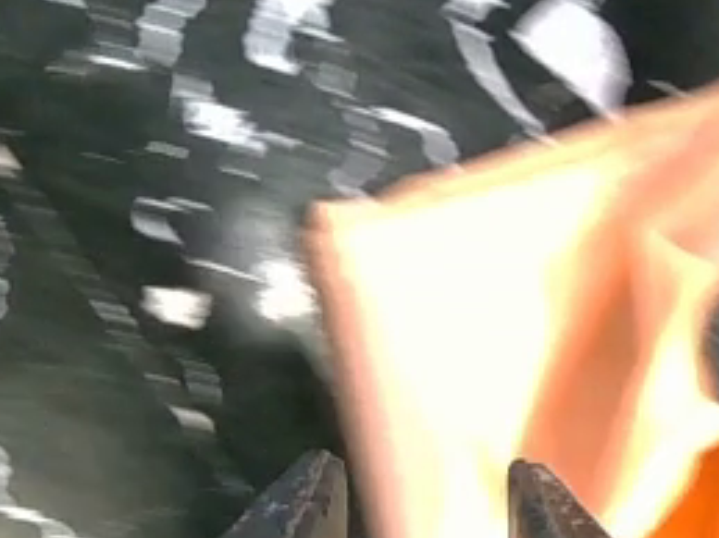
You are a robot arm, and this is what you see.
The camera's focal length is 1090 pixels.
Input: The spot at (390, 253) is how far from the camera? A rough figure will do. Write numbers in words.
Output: Seven inches
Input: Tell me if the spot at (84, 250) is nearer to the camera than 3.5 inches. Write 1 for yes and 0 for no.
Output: 0
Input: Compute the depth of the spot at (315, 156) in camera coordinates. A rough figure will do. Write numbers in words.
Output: Seven inches
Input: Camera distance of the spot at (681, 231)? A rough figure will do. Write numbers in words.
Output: Seven inches
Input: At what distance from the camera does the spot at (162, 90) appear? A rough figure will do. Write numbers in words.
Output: Seven inches
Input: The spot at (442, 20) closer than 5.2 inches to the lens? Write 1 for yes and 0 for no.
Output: 0
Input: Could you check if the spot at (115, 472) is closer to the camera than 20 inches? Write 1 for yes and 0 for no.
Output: 1
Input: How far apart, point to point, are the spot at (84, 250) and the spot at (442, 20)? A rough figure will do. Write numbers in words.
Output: Three inches
